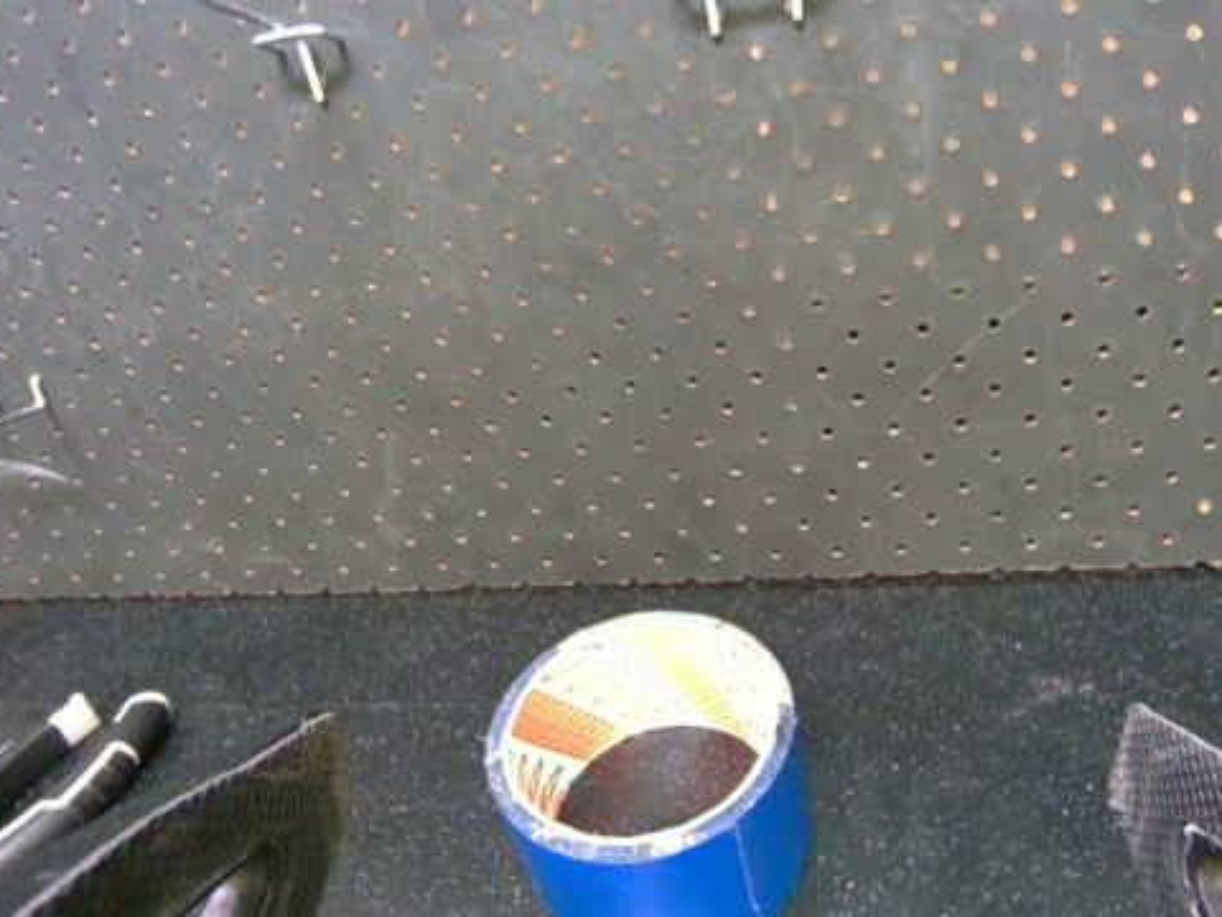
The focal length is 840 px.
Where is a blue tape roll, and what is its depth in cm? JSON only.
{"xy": [711, 867], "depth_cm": 20.7}
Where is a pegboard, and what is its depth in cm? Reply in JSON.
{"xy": [907, 289], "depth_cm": 30.1}
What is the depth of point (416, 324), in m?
0.342
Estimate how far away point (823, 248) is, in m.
0.300
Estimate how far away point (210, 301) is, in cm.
35.5
